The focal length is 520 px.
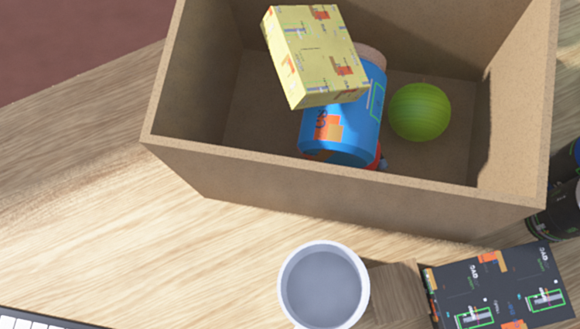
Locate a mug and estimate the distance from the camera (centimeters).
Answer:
(322, 289), 57.0 centimeters

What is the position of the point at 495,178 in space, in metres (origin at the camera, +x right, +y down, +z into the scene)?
(0.188, 0.013, 0.476)

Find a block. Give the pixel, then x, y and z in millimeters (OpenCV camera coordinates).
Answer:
(397, 292), at (108, 129, 527)

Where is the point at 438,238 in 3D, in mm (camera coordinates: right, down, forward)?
(164, 82, 578)

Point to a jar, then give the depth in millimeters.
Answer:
(347, 121), 473 millimeters

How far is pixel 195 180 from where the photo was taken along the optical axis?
51.3cm

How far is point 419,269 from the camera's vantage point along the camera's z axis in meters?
0.573

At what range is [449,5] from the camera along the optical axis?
0.484 metres

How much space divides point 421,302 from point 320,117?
0.214 meters

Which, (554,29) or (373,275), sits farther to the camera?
(373,275)

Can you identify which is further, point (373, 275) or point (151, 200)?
point (151, 200)

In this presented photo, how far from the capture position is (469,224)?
1.538 ft

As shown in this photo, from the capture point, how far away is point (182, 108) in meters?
0.464

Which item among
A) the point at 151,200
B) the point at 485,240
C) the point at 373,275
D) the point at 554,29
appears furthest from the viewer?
the point at 151,200

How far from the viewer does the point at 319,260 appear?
579 millimetres

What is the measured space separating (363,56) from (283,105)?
16.0 cm

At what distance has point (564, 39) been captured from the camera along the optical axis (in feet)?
2.069

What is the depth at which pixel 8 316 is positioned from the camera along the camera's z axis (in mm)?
576

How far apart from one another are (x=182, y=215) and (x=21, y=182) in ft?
0.668

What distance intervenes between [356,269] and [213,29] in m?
0.289

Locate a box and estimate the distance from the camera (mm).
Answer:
[314, 55], 443 mm
